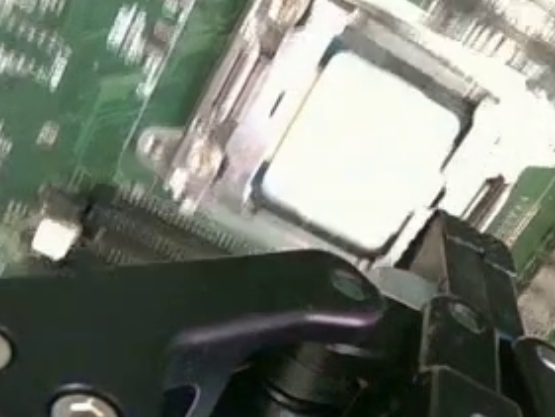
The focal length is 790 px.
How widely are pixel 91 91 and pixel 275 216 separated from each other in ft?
0.188

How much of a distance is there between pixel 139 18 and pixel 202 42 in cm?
1.6

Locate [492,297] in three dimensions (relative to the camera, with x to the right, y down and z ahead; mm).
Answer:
(39, 16, 139)

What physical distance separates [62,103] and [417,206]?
0.098 metres

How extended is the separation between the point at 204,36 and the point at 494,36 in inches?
2.94

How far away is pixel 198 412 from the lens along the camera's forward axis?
99 mm

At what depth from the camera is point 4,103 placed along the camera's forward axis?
222 millimetres

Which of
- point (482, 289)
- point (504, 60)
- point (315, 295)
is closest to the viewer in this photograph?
point (315, 295)

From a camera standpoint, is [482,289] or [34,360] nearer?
[34,360]

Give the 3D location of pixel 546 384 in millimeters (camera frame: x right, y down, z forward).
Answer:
(41, 27, 114)

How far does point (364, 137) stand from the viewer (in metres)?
0.210

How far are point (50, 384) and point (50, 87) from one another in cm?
15.5

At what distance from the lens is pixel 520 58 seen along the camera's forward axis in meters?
0.205

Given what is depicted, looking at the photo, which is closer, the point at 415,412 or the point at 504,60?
the point at 415,412

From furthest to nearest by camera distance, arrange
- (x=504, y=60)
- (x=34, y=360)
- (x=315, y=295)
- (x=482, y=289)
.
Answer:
(x=504, y=60)
(x=482, y=289)
(x=315, y=295)
(x=34, y=360)

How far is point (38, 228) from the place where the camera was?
0.710 ft

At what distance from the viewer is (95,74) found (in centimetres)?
21.7

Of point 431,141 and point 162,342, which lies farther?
point 431,141

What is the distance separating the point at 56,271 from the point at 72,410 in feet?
0.535

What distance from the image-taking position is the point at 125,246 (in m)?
0.234

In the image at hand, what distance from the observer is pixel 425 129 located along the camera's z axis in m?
0.208

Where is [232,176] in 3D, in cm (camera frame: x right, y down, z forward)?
(-1.2, -0.8, 21.9)

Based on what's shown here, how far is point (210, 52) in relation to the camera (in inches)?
8.39
